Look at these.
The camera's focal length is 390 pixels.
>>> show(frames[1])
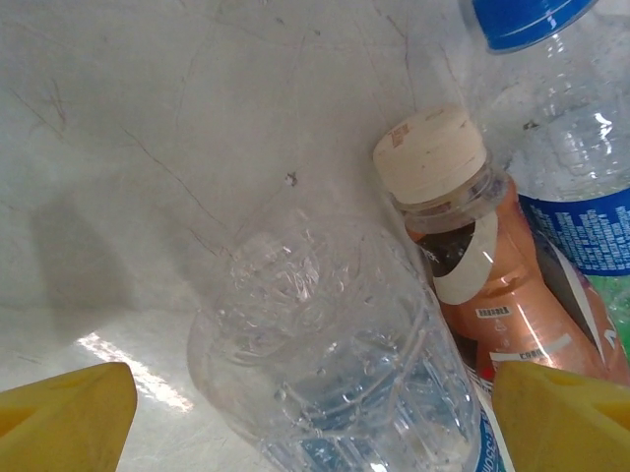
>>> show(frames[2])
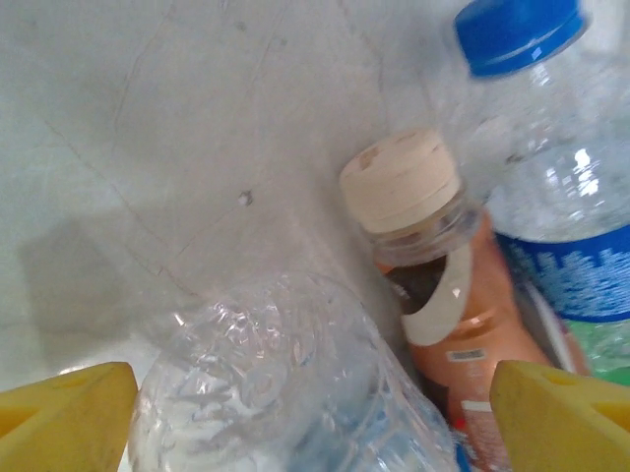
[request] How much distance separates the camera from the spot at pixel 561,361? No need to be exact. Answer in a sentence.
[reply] Its depth is about 116 mm.
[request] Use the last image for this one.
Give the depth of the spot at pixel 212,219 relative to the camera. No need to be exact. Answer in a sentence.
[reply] I'd say 108 mm.
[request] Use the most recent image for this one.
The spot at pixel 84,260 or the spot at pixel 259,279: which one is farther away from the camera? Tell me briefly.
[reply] The spot at pixel 259,279, I'd say.
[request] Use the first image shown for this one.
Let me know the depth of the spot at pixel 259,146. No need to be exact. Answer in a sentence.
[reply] The spot at pixel 259,146 sits about 115 mm away.
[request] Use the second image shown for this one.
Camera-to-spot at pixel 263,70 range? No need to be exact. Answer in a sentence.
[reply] It's 104 mm away.
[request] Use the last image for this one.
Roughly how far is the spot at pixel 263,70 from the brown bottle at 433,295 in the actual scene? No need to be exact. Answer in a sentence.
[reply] It's about 78 mm.
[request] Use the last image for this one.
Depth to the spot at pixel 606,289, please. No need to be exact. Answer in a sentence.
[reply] Its depth is about 125 mm.
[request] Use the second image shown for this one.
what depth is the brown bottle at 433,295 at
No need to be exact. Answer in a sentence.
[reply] It's roughly 110 mm from the lens.
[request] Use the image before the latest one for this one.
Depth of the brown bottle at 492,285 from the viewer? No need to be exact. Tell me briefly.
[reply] About 124 mm.
